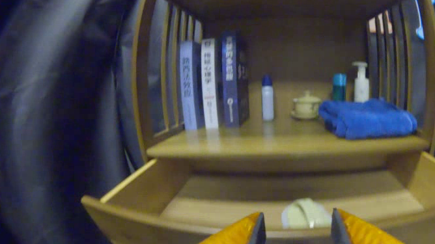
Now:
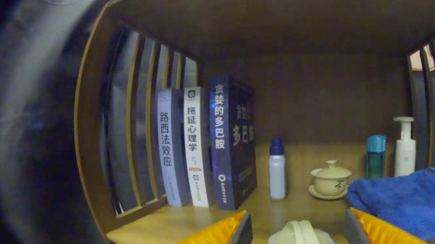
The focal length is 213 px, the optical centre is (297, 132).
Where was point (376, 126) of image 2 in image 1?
[340, 68]
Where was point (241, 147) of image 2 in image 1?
[241, 81]
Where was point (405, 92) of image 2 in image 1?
[363, 45]
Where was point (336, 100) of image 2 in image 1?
[310, 50]
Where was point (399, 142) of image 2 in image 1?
[356, 80]
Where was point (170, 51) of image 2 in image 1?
[186, 14]
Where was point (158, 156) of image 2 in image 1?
[180, 90]
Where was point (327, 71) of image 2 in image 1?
[304, 29]
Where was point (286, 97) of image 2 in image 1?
[272, 48]
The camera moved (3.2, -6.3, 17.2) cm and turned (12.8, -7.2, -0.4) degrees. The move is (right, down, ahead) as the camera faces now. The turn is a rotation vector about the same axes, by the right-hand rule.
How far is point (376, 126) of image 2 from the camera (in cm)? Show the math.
In image 1: (340, 68)
Lens distortion: too large to triangulate
Depth ≈ 49.1 cm
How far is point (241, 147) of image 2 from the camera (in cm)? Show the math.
In image 1: (241, 81)
Lens distortion: too large to triangulate
Depth ≈ 40.4 cm
